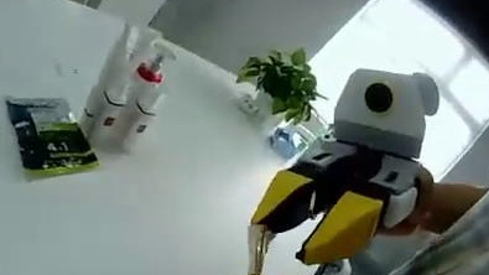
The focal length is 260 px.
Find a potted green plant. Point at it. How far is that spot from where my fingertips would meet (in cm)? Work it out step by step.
Where the fingertips would meet: at (244, 262), depth: about 12.4 cm
Potted green plant: at (282, 77), depth: about 106.2 cm
Forward = object depth - fingertip depth = 106.2 - 12.4 = 93.8 cm
Right of the fingertips: about 14.4 cm
Down from the fingertips: about -40.4 cm
Distance = sqrt(forward^2 + right^2 + down^2) = sqrt(93.8^2 + 14.4^2 + (-40.4)^2) = 103.1 cm
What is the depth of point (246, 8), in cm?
263.3
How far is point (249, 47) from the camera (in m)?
2.66
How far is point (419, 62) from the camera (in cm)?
200.0
